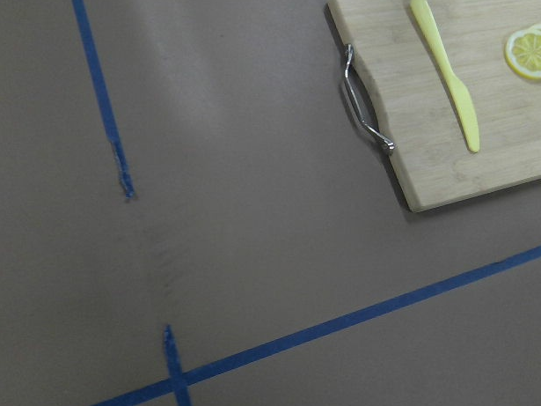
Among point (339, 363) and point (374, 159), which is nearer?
point (339, 363)

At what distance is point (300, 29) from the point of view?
0.41m

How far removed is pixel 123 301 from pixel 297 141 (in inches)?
7.84

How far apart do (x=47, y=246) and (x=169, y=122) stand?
0.14 metres

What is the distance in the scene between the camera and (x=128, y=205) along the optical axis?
0.33m

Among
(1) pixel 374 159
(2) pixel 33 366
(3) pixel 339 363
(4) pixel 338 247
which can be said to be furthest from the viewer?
(1) pixel 374 159

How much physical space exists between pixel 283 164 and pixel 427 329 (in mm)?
186

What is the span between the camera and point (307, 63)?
39.9cm

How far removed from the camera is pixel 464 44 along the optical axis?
411mm

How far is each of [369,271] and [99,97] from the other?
0.902 feet

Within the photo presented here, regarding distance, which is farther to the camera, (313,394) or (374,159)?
(374,159)

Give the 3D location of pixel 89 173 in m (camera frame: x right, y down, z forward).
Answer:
(-0.147, -0.024, 0.331)

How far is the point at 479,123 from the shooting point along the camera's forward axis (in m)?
0.39

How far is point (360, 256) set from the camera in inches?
13.82

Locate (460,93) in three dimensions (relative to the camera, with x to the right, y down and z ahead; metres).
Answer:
(0.180, -0.103, 0.391)

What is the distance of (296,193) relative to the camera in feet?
1.17

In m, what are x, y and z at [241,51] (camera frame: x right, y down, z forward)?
(-0.028, -0.143, 0.389)

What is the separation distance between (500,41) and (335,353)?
35.0 cm

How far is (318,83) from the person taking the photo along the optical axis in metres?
0.39

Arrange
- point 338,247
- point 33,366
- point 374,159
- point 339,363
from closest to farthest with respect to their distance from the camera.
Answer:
1. point 33,366
2. point 339,363
3. point 338,247
4. point 374,159

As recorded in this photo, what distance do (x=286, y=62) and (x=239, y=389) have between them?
0.29 metres

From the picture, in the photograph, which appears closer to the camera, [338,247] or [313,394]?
[313,394]

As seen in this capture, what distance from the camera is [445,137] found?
37.8 centimetres
